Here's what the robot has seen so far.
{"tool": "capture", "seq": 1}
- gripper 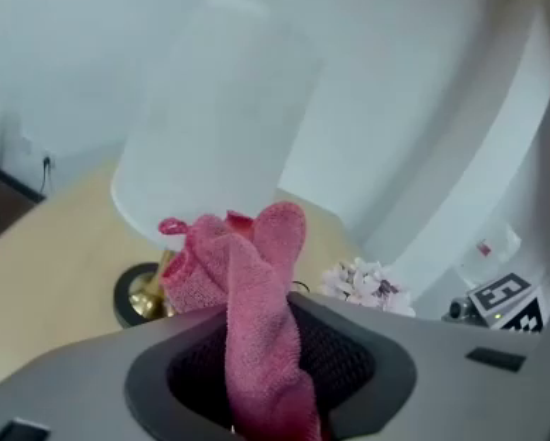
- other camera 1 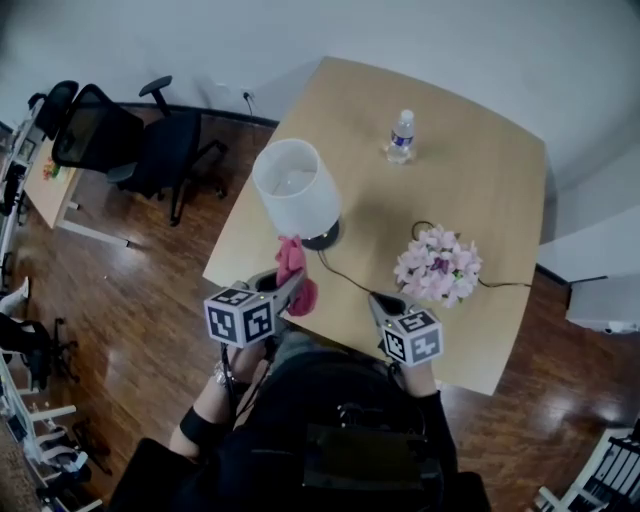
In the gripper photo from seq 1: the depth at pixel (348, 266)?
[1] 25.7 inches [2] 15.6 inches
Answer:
2
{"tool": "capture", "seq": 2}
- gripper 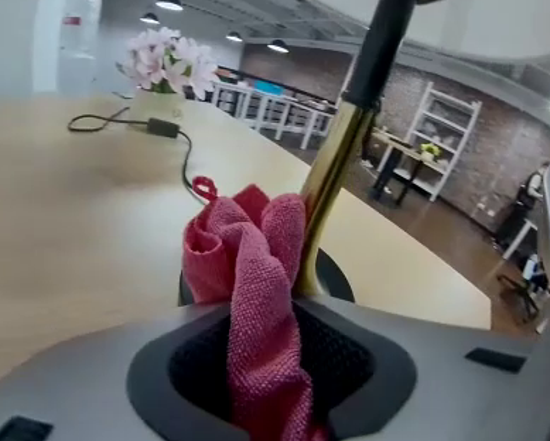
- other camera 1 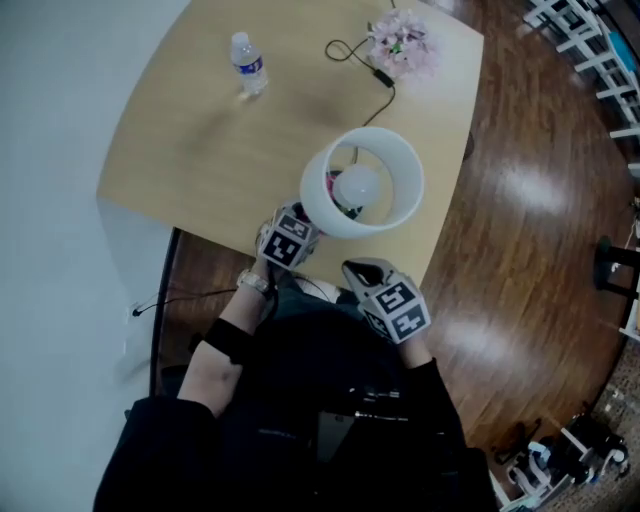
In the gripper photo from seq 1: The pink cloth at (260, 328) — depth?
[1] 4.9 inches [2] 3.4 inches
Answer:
2
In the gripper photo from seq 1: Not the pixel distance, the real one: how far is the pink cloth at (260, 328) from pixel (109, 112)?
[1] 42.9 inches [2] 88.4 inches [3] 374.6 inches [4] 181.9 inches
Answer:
1
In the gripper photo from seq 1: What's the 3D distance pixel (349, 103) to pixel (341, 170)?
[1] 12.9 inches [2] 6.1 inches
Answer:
1
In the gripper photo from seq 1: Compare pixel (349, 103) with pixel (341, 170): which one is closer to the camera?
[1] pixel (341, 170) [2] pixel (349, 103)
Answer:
2
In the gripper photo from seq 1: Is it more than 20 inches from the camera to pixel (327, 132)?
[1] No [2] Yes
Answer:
2
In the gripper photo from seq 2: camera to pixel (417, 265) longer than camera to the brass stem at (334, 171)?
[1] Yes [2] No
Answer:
1
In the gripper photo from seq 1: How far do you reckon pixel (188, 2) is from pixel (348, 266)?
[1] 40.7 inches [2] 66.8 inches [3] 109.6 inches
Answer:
1
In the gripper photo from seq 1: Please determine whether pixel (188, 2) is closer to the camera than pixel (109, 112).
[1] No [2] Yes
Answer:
2
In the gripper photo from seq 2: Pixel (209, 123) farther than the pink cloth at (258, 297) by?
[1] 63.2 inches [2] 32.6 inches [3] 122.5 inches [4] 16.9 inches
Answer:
4
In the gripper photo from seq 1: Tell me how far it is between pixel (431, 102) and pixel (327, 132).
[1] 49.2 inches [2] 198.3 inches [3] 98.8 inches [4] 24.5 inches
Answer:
4
